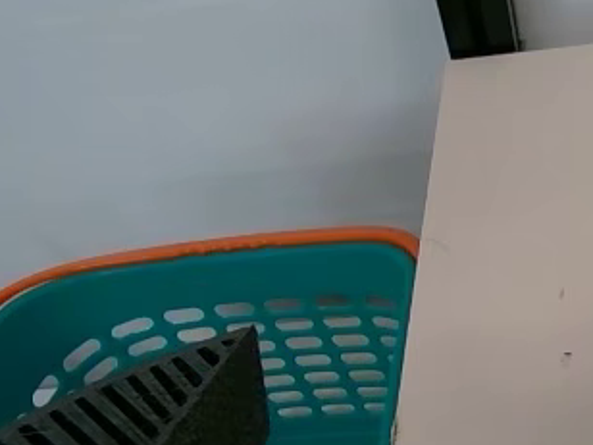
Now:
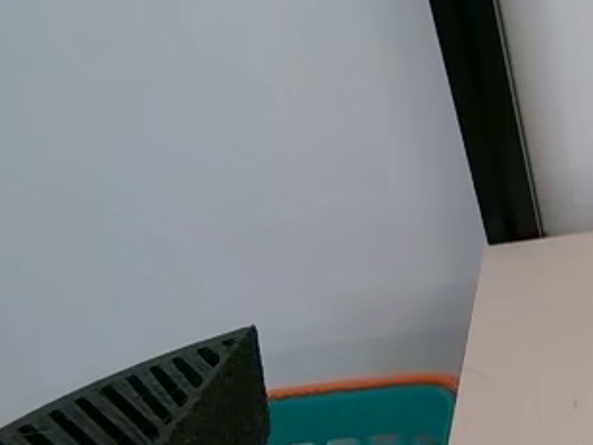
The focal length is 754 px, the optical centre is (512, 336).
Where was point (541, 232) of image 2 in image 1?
[518, 42]
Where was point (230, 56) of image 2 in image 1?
out of view
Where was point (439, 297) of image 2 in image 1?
[392, 117]
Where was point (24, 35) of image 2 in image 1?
out of view
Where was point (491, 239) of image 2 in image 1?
[455, 53]
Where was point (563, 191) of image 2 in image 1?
out of view
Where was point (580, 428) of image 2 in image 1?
[568, 323]
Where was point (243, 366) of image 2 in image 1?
on the gripper
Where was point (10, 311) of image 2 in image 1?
out of view
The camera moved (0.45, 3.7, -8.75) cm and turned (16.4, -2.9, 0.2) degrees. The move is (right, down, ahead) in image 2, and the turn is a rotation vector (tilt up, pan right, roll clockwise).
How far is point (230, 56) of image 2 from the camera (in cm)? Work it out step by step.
Same point in image 1: out of view, so can't triangulate
Estimated depth ~ 54.0 cm
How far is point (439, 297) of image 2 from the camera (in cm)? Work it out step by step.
Same point in image 1: (392, 117)
Lens distortion: small
Without the rotation = (392, 117) rotated by (-16.4, 2.9, -0.2) degrees = (435, 340)
Parallax in y = 340 - 297 = 43 px
Pixels from centre = 340 - 336 = 4 px
Depth = (focal length * move down - pixels from centre * move ahead) / parallax = (754 * 3.7 - 4 * (-8.75)) / 43 = (2789.8 - (-35)) / 43 = 2824.8 / 43 = 65.7 cm
